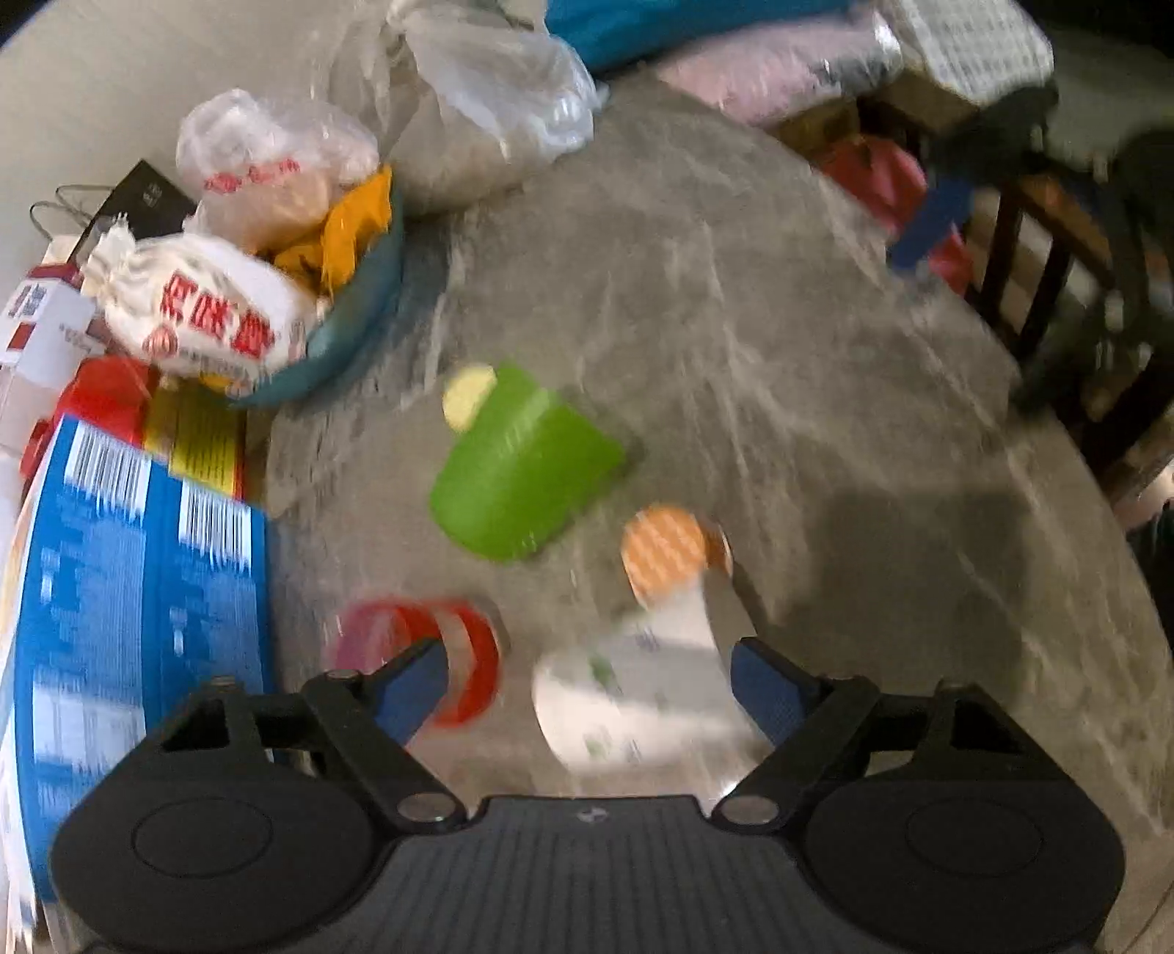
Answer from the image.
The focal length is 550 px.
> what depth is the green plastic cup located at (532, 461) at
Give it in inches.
Estimated at 9.4 in.
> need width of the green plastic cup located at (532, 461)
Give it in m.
It measures about 0.082 m.
